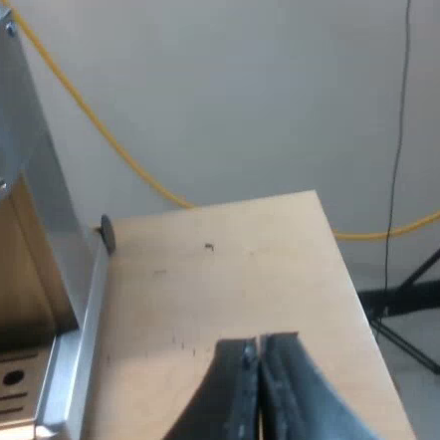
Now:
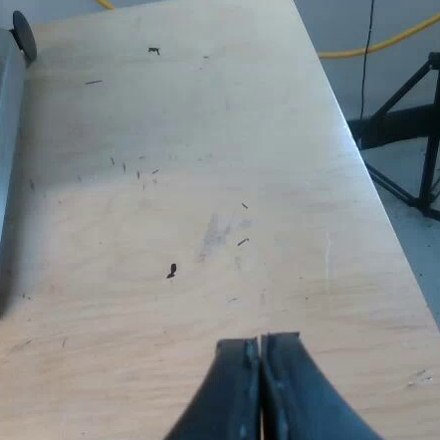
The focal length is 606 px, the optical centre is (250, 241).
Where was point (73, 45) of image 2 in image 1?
[144, 240]
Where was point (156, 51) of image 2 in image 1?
[211, 247]
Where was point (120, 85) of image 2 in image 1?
[182, 275]
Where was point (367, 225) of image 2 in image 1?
[382, 405]
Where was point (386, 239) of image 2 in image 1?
[397, 418]
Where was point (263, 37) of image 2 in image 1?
[297, 238]
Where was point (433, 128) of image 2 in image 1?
out of view
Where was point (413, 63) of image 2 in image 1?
[432, 242]
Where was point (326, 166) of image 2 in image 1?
[347, 351]
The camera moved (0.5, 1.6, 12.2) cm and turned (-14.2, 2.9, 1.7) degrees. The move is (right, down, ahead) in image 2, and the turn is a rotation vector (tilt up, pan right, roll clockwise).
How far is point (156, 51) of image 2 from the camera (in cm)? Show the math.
Match in image 1: (211, 247)
Lens distortion: small
Corrected for the turn = (211, 247) rotated by (14.2, -2.9, -1.7) degrees = (176, 95)
Parallax in y = 95 - 51 = 44 px
Pixels from centre = 95 - 241 = -146 px
Depth = (focal length × move down - pixels from centre × move ahead) / parallax = (606 × 1.6 - (-146) × 12.2) / 44 = (969.6 - (-1781.2)) / 44 = 2750.8 / 44 = 62.5 cm
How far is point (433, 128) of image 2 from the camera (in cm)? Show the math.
Match in image 1: out of view, so can't triangulate
Estimated depth ≈ 127.5 cm
